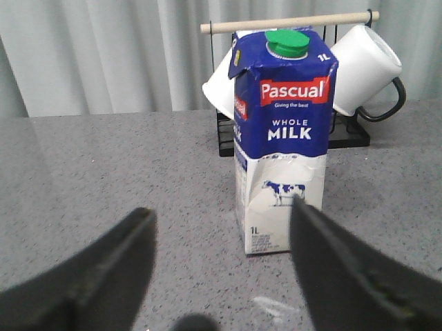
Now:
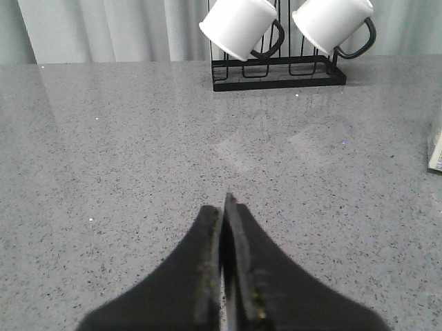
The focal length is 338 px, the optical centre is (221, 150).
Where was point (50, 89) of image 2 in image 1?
[39, 155]
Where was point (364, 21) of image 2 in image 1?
[391, 81]
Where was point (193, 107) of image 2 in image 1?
[197, 182]
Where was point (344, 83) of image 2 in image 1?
[368, 144]
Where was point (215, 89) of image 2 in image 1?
[221, 154]
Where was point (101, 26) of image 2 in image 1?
[97, 76]
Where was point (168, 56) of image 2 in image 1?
[170, 105]
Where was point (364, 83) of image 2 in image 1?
[391, 144]
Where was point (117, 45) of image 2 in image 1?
[114, 96]
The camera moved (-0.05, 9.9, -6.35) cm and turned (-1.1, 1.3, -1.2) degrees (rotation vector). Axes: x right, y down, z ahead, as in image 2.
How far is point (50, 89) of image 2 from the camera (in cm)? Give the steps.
In image 1: (39, 155)
Lens distortion: small
With the camera's turn undone = (39, 155) rotated by (1.1, -1.3, 1.2) degrees = (29, 145)
Disparity in y = 145 − 89 = 56 px
Pixels from centre = 145 − 150 = -5 px
Depth = (focal length × move down − pixels from centre × move ahead) ÷ disparity = (338 × 9.9 − (-5) × (-6.35)) ÷ 56 = (3346.2 − 31.75) ÷ 56 = 3314.45 ÷ 56 = 59.2 cm
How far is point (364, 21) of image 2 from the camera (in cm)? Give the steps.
In image 1: (391, 81)
Lens distortion: small
With the camera's turn undone = (391, 81) rotated by (1.1, -1.3, 1.2) degrees = (384, 78)
Disparity in y = 78 − 21 = 57 px
Pixels from centre = 78 − 150 = -72 px
Depth = (focal length × move down − pixels from centre × move ahead) ÷ disparity = (338 × 9.9 − (-72) × (-6.35)) ÷ 57 = (3346.2 − 457.2) ÷ 57 = 2889 ÷ 57 = 50.7 cm
